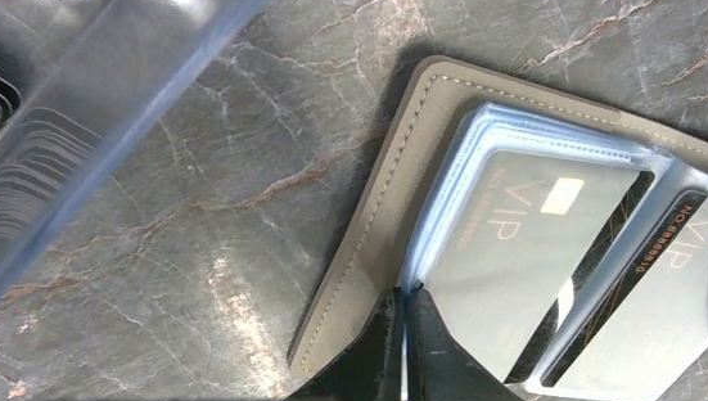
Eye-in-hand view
Operator: camera to point [646, 46] distance pls
Reply in plain English.
Robot: Point [646, 46] sits 5.1 inches from the camera.
Operator: camera to point [496, 392] distance pls
Reply in plain English.
Robot: Point [496, 392] sits 3.1 inches from the camera.
Operator: camera to point [373, 372] distance pls
Reply in plain English.
Robot: Point [373, 372] sits 3.5 inches from the camera.
Operator: camera to point [256, 399] distance pls
Reply in plain English.
Robot: Point [256, 399] sits 6.9 inches from the camera.
Operator: camera to point [275, 292] distance pls
Reply in plain English.
Robot: Point [275, 292] sits 5.9 inches from the camera.
Operator: camera to point [37, 360] distance pls
Reply in plain English.
Robot: Point [37, 360] sits 5.7 inches from the camera.
